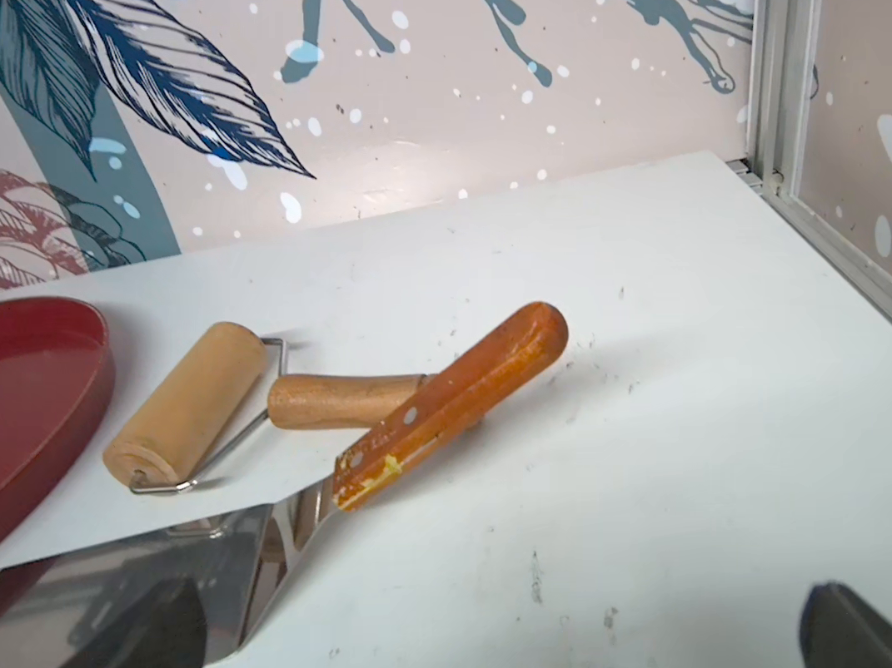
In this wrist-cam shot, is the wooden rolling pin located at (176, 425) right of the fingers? No
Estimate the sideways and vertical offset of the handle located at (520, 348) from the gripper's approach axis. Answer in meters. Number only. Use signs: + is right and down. -0.004, 0.023
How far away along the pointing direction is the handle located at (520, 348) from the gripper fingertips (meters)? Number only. 0.115
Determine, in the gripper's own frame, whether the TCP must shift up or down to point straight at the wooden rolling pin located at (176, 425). down
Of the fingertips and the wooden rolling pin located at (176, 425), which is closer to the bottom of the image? The fingertips
